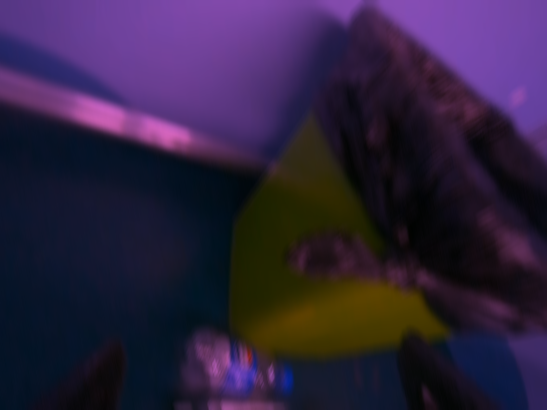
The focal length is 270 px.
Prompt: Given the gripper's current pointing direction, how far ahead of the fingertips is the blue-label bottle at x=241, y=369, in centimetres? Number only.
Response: 15.3

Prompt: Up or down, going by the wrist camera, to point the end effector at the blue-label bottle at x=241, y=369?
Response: down

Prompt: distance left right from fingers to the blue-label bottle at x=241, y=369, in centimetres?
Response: left: 1.9

